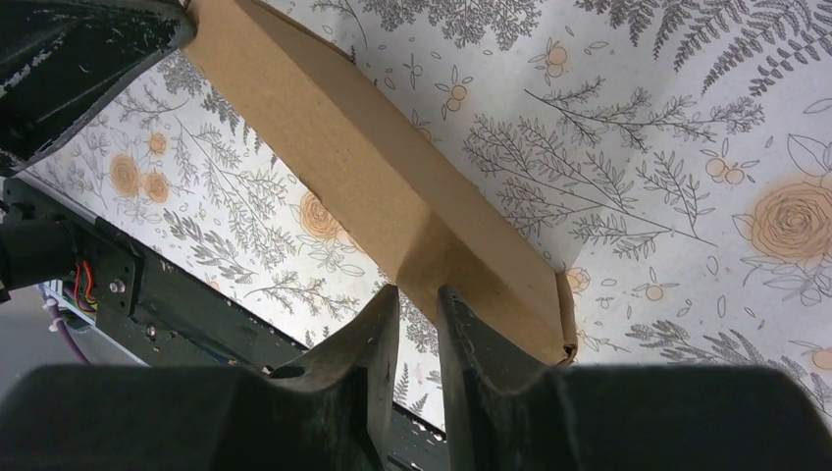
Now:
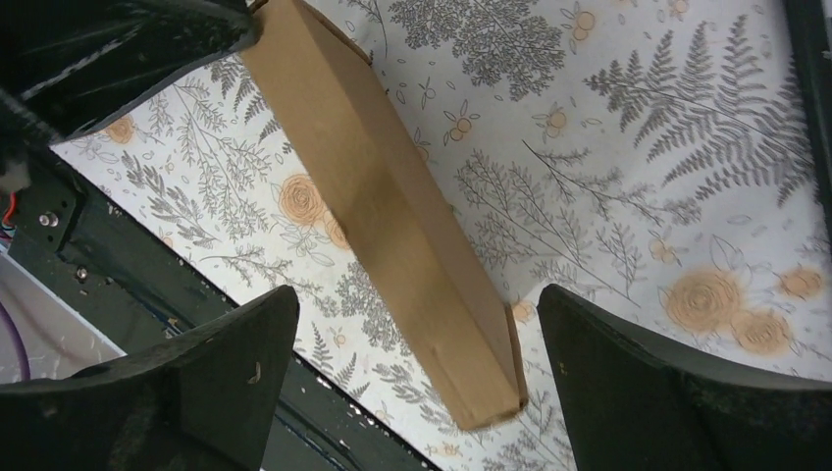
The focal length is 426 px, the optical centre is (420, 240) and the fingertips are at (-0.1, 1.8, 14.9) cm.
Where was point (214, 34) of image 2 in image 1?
[146, 31]
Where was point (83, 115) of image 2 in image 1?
[42, 137]
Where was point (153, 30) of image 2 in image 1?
[82, 36]
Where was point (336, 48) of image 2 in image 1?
[287, 31]
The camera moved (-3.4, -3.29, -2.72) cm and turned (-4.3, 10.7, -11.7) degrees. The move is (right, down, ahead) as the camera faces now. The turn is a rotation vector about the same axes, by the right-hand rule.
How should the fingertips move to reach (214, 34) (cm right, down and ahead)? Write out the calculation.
Same point in image 1: (146, 31)
Lens distortion: small
Corrected for the turn = (146, 31) rotated by (4.3, -10.7, 11.7) degrees = (64, -118)
Parallax in y = -118 − 34 = -152 px
Pixels from centre = -118 − 240 = -358 px
Depth = (focal length × move down − pixels from centre × move ahead) ÷ parallax = (426 × (-3.29) − (-358) × (-2.72)) ÷ (-152) = (-1401.54 − 973.76) ÷ (-152) = -2375.3 ÷ (-152) = 15.6 cm
Right of the camera = (x − centre x) × depth ÷ focal length = (214 − 420) × 15.6 ÷ 426 = -7.5 cm
Down from the camera = (y − centre y) × depth ÷ focal length = (34 − 240) × 15.6 ÷ 426 = -7.5 cm
From the fingertips = (right, down, depth) − fingertips = (-7.5, -7.5, 15.6) − (-0.1, 1.8, 14.9) = (-7.4, -9.3, 0.7) cm
If I closed now, would that point be between the fingertips? no
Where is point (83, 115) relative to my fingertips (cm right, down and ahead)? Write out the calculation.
Same point in image 1: (42, 137)
Lens distortion: small
Corrected for the turn = (42, 137) rotated by (4.3, -10.7, 11.7) degrees = (-104, -28)
Parallax in x = -104 − 83 = -187 px
Pixels from centre = -104 − 420 = -524 px
Depth = (focal length × move right − pixels from centre × move ahead) ÷ parallax = (426 × (-3.4) − (-524) × (-2.72)) ÷ (-187) = (-1448.4 − 1425.28) ÷ (-187) = -2873.68 ÷ (-187) = 15.4 cm
Right of the camera = (x − centre x) × depth ÷ focal length = (83 − 420) × 15.4 ÷ 426 = -12.2 cm
Down from the camera = (y − centre y) × depth ÷ focal length = (115 − 240) × 15.4 ÷ 426 = -4.5 cm
From the fingertips = (right, down, depth) − fingertips = (-12.2, -4.5, 15.4) − (-0.1, 1.8, 14.9) = (-12.1, -6.3, 0.5) cm
If I closed now, would that point be between the fingertips? no
